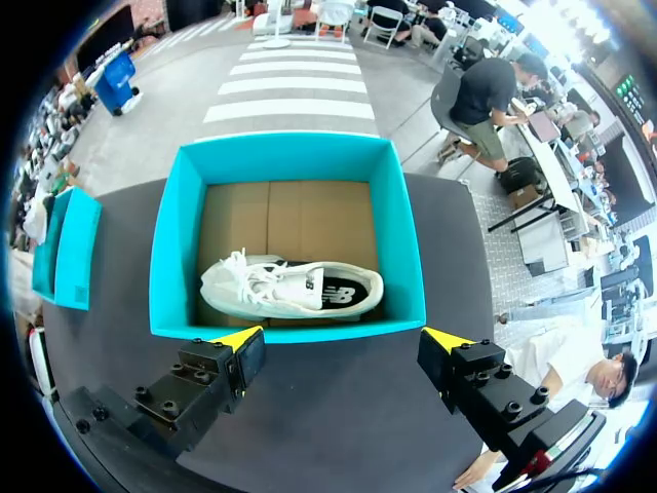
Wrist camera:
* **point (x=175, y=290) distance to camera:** 10 in.
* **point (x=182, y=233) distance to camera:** 11 in.
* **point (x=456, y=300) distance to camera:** 17 in.
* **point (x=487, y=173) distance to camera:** 68 in.
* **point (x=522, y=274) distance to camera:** 59 in.
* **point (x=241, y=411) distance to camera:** 12 in.
